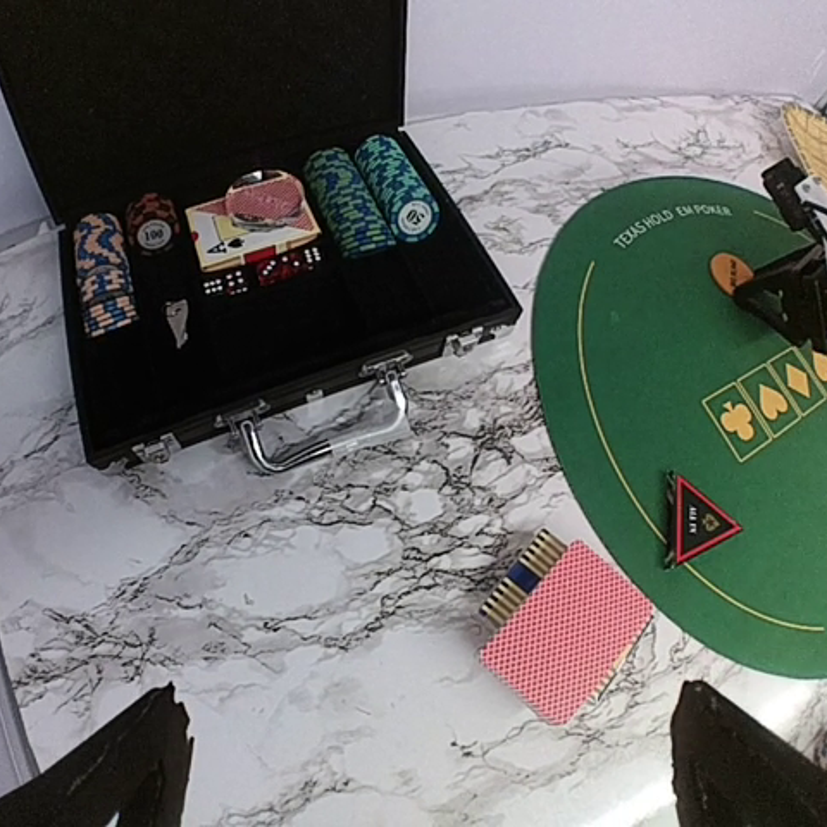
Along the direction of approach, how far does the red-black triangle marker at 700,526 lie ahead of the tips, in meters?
0.234m.
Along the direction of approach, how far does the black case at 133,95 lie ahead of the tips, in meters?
0.322m.
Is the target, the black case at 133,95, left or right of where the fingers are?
Left.
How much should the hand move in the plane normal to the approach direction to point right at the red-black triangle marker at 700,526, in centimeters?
18.5cm right, 12.3cm down.
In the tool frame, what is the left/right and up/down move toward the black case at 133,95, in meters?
0.200m left, 0.159m up.
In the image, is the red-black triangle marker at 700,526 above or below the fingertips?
Above.
